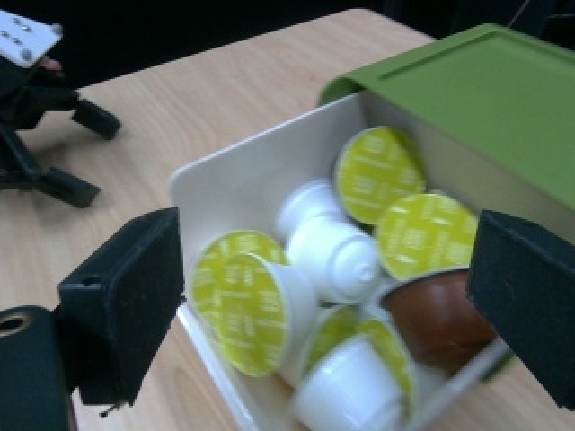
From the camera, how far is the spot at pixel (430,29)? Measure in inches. 56.2 in
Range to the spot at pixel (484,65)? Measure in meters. 0.220 m
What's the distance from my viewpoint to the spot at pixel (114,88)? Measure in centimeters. 45.0 cm
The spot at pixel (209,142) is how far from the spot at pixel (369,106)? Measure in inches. 7.8 in
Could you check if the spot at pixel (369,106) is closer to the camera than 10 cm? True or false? false
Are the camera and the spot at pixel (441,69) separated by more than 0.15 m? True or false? true
